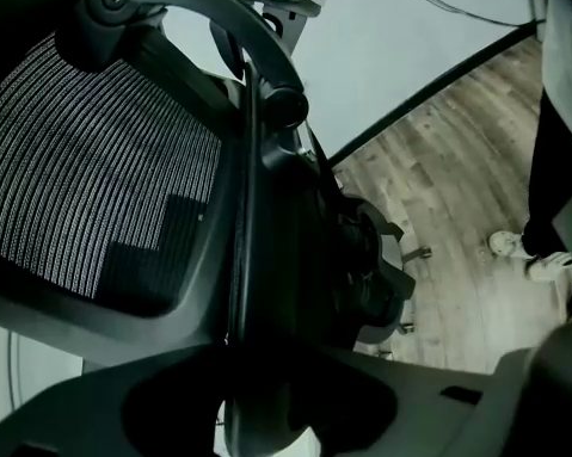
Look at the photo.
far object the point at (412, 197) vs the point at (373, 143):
The point at (373, 143).
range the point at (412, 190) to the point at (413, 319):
68 centimeters.
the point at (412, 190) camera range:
94 centimeters.
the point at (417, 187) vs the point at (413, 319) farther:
The point at (417, 187).
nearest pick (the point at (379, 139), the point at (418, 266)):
The point at (418, 266).
